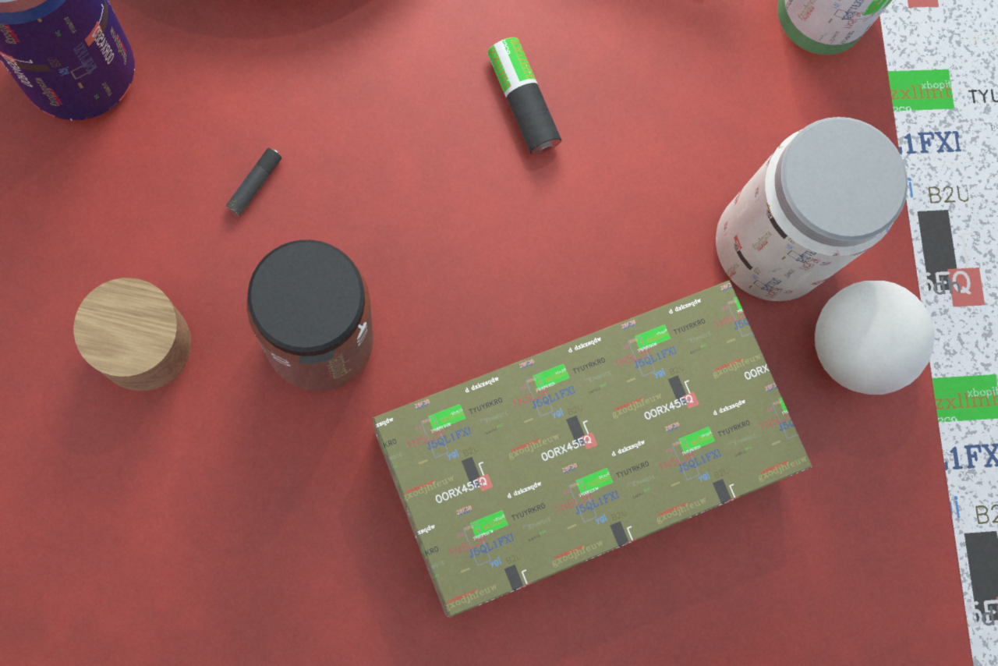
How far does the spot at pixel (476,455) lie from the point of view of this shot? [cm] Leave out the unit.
65.9
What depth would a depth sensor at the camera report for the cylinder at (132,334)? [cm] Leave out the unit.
66.9
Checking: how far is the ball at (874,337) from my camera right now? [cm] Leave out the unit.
68.7
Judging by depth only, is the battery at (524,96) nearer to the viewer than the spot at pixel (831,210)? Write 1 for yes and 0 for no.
0
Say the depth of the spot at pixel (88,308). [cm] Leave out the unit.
67.0
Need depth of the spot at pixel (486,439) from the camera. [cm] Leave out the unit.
66.1
